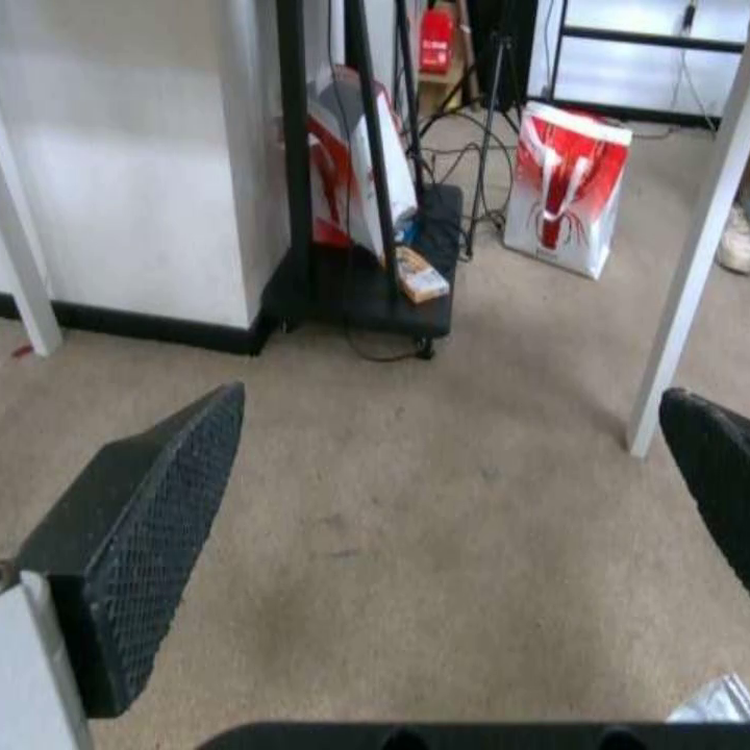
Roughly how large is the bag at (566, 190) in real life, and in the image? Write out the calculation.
Real size ~ 28.5 cm
Endpoints: (514, 180), (618, 201)
Size in pixels = sqrt((618 - 514)**2 + (201 - 180)**2) = 106 px
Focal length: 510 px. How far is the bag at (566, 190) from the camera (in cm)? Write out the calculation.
Depth = focal length * real size / size in pixels = 510 * 28.5 / 106 = 137.1 cm
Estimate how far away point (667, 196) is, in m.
1.957
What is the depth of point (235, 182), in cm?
95.0
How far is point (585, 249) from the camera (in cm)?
141.5
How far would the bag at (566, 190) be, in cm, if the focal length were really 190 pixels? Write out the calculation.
Depth = focal length * real size / size in pixels = 190 * 28.5 / 106 = 51.1 cm
